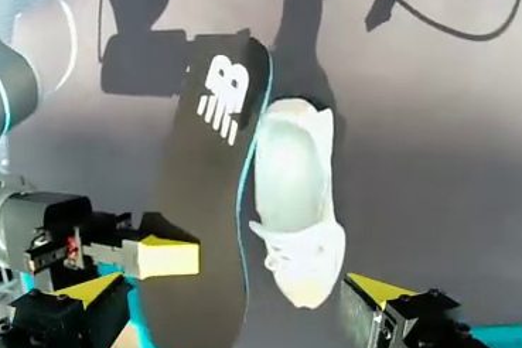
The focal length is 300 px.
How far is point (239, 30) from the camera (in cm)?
42.9
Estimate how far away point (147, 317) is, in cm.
21.0
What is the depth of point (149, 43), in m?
0.490
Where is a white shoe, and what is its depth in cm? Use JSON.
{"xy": [302, 235], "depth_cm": 26.1}
